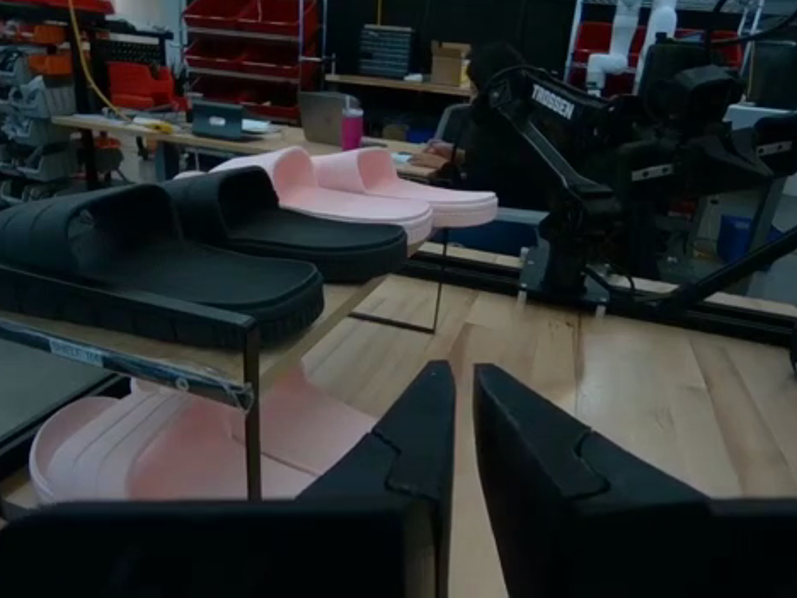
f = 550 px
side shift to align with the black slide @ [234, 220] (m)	0.140 to the left
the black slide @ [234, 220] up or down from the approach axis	down
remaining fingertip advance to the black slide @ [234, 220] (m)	0.292
